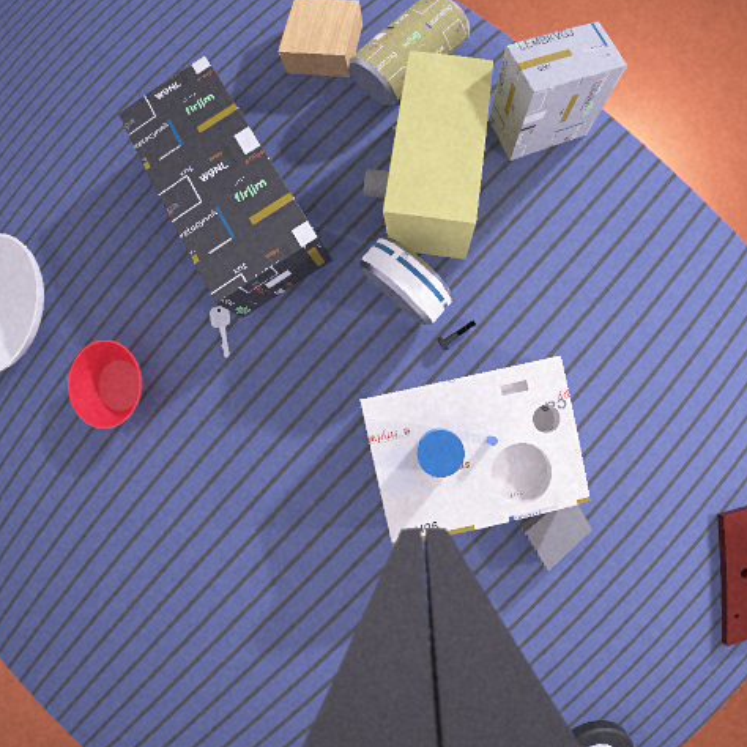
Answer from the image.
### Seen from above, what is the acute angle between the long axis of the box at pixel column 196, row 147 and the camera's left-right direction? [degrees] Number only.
58

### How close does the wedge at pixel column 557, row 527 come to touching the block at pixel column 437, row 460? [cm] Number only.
0.5

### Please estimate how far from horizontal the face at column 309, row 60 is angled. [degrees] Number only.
88

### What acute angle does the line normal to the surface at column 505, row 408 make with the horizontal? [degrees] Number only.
90

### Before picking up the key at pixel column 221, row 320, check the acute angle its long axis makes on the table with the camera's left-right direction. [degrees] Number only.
79

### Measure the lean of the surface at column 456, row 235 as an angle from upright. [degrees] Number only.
0

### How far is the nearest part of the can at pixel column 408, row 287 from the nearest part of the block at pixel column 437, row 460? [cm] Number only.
5.3

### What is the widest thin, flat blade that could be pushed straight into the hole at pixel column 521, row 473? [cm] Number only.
5.1

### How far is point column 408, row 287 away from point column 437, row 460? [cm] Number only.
14.2

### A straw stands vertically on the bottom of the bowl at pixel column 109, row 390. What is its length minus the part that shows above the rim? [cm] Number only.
3.3

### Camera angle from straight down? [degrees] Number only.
6

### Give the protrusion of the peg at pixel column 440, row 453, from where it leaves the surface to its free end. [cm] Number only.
3.9

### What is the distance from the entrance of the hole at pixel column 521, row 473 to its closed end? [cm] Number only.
1.9

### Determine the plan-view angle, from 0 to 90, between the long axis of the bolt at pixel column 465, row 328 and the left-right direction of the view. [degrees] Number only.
34

